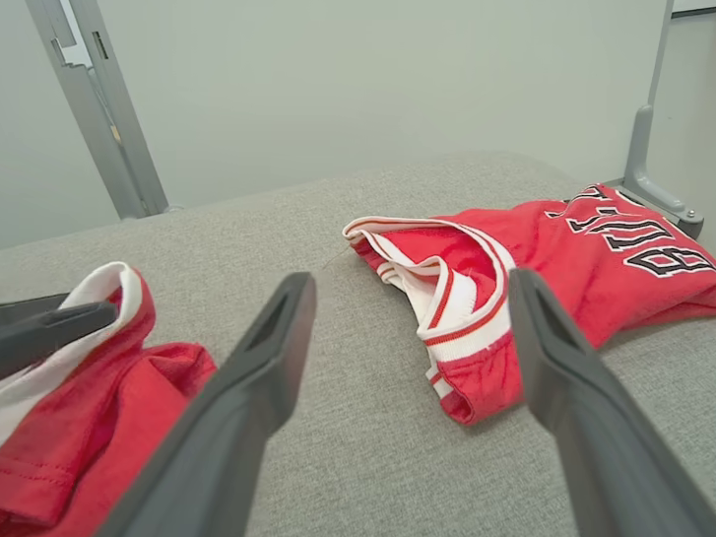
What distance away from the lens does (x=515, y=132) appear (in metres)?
0.89

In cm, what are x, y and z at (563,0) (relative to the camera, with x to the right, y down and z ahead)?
(35.1, -45.6, 77.6)

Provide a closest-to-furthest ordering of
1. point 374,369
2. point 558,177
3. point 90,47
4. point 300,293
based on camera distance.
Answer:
point 300,293 < point 374,369 < point 558,177 < point 90,47

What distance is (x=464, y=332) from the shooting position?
0.754 ft

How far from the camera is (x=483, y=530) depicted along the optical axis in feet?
0.65

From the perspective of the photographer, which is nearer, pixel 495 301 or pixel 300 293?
pixel 300 293

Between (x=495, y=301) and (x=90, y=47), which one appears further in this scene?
(x=90, y=47)

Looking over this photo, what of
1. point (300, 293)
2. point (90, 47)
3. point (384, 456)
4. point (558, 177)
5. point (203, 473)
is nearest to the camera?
point (203, 473)

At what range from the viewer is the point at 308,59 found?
2.368 ft

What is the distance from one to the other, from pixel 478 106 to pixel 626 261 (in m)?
0.63

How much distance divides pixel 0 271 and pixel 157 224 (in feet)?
0.41

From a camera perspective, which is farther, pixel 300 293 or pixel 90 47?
pixel 90 47

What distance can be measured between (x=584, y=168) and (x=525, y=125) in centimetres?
19.8

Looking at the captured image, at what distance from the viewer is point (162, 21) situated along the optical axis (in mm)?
645

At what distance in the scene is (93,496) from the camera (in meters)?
0.18

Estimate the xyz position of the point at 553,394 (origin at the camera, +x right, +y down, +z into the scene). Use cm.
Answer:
(3.3, 2.1, 7.9)

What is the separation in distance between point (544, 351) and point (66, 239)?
469 mm

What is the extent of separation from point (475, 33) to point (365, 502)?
2.500 feet

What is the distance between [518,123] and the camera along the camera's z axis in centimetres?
88.1

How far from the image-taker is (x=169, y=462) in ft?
0.21

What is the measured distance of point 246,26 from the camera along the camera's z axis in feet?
2.22

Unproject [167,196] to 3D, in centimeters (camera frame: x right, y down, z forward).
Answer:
(-29.7, -11.2, 78.0)

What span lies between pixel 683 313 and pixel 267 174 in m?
0.65
